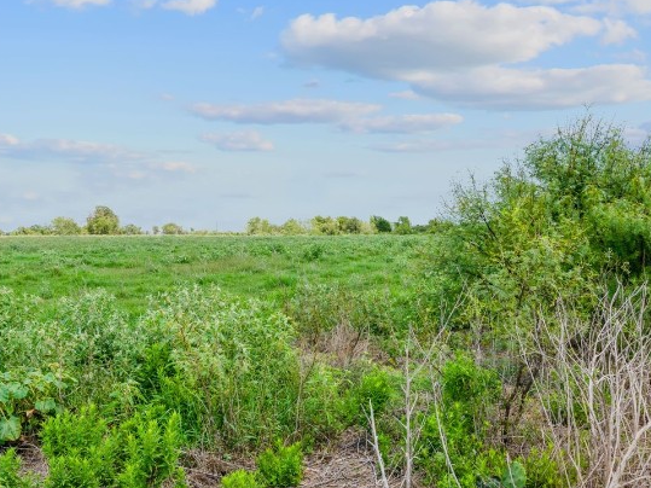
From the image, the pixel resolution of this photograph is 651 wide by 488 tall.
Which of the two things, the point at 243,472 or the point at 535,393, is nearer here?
the point at 243,472

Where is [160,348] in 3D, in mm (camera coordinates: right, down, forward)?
(-1479, 933, 6573)

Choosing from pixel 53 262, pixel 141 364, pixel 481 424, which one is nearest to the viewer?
pixel 481 424

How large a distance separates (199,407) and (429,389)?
78.1 inches

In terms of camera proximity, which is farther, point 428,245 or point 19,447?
point 428,245

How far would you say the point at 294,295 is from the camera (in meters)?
13.5

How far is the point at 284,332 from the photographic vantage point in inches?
281

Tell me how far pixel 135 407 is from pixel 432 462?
8.65 ft

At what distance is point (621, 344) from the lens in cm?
690

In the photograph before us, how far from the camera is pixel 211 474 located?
546 cm

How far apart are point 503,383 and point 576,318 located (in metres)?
0.82

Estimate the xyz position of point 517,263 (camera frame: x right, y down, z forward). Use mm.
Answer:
(1866, 197, 7373)

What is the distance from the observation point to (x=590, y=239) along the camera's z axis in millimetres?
8278

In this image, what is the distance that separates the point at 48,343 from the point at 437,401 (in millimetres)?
3635

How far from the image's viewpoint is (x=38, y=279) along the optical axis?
18.4 metres

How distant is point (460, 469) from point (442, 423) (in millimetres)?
725

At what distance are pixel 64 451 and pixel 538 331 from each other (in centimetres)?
348

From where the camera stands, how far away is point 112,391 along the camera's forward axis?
19.8ft

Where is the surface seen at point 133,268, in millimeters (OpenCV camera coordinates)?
(-5680, 741, 21702)

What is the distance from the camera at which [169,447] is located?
14.5ft

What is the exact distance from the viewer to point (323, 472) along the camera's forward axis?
5469 mm

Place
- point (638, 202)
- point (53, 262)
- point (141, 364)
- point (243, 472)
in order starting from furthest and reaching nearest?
point (53, 262), point (638, 202), point (141, 364), point (243, 472)
